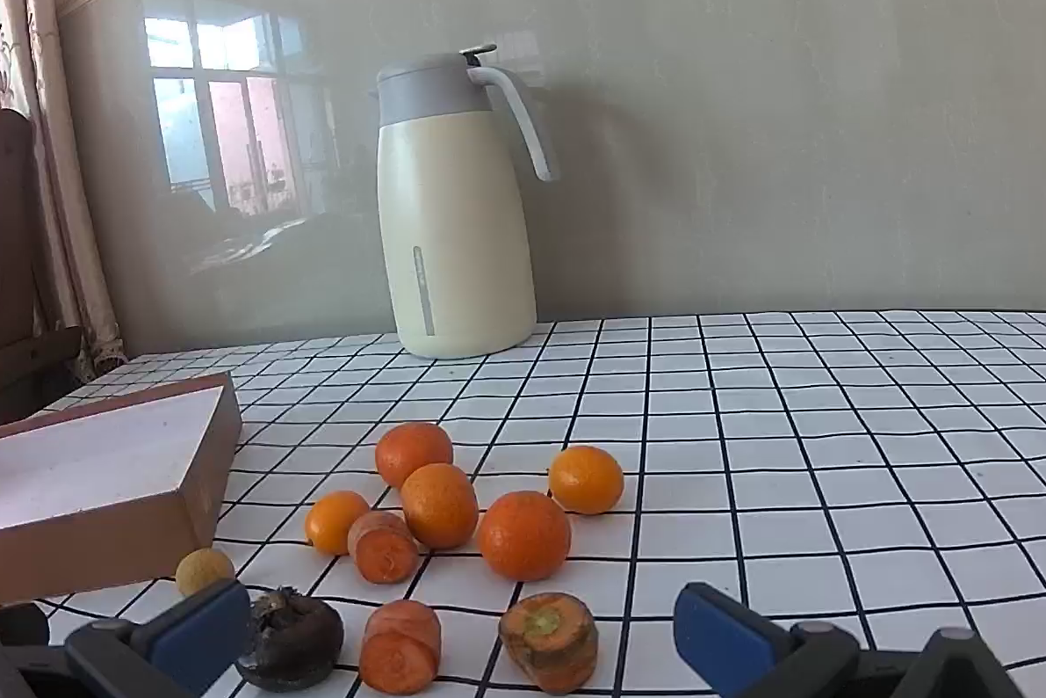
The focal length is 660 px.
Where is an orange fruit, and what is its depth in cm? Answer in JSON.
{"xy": [526, 534], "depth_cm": 26.3}
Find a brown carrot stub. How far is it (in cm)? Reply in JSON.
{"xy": [400, 658], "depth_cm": 21.5}
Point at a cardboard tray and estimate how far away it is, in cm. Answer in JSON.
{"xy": [43, 534], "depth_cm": 28.6}
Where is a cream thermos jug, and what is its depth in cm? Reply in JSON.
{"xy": [448, 193], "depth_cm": 52.3}
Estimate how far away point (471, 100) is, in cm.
50.7
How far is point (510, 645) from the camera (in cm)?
21.5
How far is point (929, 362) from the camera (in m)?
0.412
